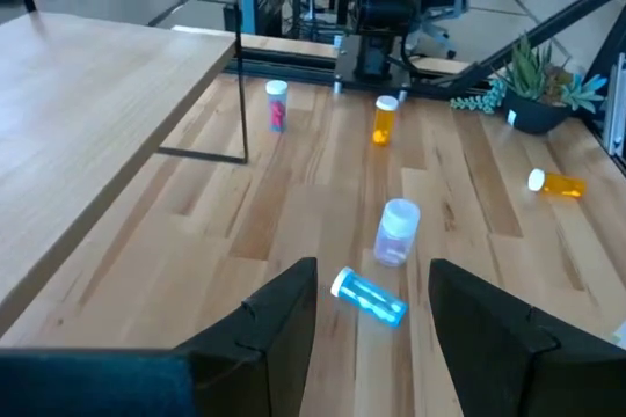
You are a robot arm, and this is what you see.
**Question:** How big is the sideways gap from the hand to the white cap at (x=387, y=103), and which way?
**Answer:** 4.2 centimetres to the right.

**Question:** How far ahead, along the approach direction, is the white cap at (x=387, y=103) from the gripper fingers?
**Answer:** 40.5 centimetres.

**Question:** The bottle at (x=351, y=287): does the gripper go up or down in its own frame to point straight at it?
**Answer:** Down.

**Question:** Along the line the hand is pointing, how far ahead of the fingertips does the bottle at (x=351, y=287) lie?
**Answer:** 18.1 centimetres.

